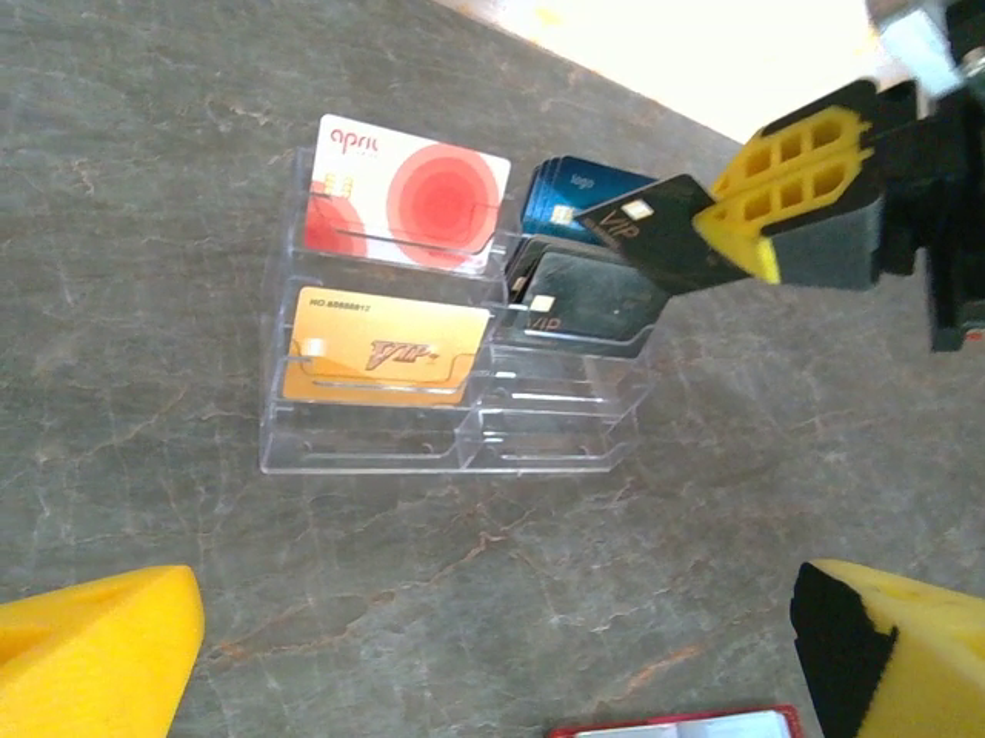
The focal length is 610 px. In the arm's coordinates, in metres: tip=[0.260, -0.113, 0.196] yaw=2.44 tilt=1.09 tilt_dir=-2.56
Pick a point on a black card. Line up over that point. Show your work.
Black card: pixel (644, 234)
Where the gripper would land: (273, 685)
Gap right in the image ≈ 0.100 m
Gap up in the image ≈ 0.167 m
Image right, in the arm's axes = (cos(yaw), sin(yaw)) = (cos(2.44), sin(2.44)) = (-0.764, 0.645)
Image up, in the arm's axes = (-sin(yaw), cos(yaw)) = (-0.645, -0.764)
Move = gap right × image right + gap up × image up = 0.100 × (-0.764, 0.645) + 0.167 × (-0.645, -0.764) = (-0.184, -0.063) m
New position = tip + move = (0.260, -0.113) + (-0.184, -0.063) = (0.076, -0.176) m
Length of the move = √((-0.184)² + (-0.063)²) = 0.194 m
Lined up before the move (within 0.02 m)? 0.194 ≥ 0.02, so no
